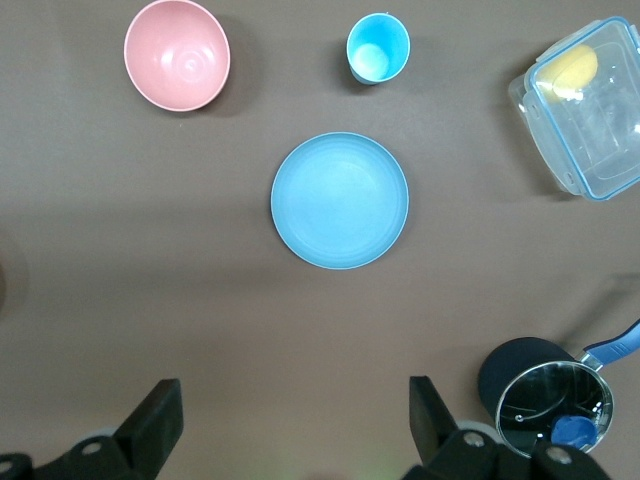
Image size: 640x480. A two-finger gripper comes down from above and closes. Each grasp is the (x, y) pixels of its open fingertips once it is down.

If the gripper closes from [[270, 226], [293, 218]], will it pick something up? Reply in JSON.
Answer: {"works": true}

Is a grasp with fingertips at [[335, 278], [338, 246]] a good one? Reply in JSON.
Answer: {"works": true}

